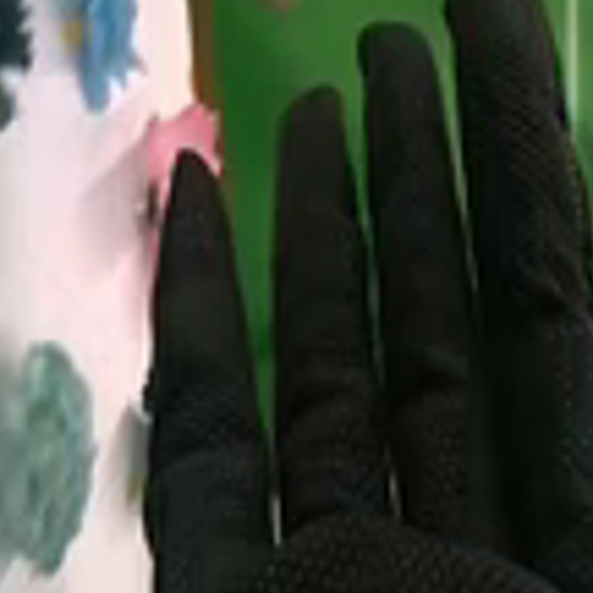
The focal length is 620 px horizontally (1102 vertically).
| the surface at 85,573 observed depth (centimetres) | 28 |
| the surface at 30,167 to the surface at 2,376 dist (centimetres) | 5 |
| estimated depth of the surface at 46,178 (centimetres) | 26 |
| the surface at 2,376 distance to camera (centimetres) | 23 |
